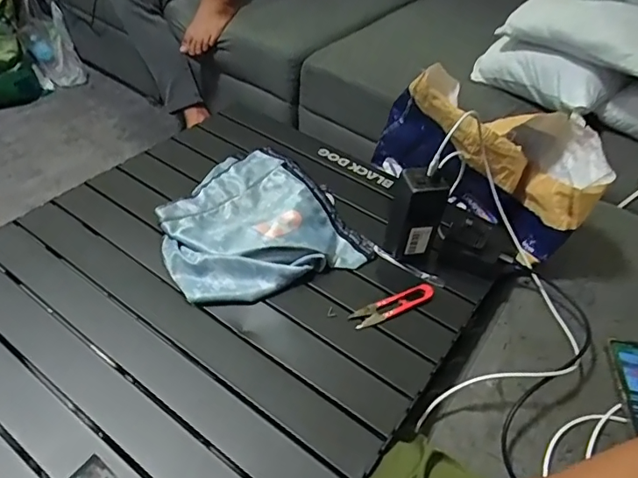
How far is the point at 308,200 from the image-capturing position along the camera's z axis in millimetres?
736

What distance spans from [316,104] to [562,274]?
0.82 m

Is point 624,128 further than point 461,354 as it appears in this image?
Yes

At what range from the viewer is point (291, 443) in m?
0.51

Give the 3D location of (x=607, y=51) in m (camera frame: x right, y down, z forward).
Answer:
(0.554, -0.360, 0.953)

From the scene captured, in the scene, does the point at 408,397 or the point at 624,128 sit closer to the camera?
the point at 408,397

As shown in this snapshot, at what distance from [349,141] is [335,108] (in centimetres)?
10.6

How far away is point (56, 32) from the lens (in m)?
1.75

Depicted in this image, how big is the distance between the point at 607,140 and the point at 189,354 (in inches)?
37.75

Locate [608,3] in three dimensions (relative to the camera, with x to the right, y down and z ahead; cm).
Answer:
(47.5, -38.7, 81.5)

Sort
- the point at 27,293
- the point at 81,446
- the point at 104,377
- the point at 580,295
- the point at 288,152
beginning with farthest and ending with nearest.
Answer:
the point at 288,152, the point at 580,295, the point at 27,293, the point at 104,377, the point at 81,446

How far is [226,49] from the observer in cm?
137.6

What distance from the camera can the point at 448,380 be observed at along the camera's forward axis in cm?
64.7

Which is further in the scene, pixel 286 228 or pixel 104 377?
pixel 286 228

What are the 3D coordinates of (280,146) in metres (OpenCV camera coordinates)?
(-0.070, -0.167, 0.897)

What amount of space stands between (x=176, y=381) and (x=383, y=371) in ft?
0.78

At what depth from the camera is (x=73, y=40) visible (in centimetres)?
184.9

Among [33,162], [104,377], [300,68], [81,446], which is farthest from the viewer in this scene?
[33,162]

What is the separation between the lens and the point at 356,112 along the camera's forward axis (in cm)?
129.9

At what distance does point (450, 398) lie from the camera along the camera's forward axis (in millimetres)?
603

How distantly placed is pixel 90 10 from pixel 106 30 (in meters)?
0.08

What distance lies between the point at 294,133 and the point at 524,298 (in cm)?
46.7

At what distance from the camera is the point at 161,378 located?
0.56 meters
